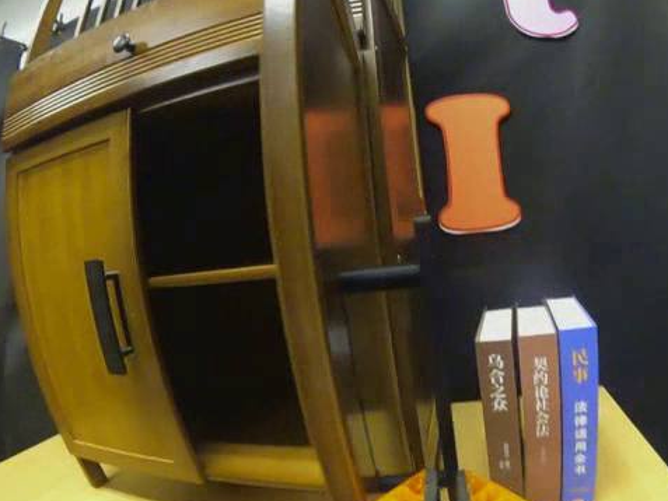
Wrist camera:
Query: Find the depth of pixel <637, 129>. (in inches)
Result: 30.4
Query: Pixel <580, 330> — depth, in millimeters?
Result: 390
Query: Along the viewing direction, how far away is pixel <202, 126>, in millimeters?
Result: 617
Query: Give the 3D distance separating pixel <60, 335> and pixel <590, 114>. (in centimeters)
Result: 107.3
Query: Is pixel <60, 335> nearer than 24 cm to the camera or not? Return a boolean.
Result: False
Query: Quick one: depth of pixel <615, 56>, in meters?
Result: 0.775
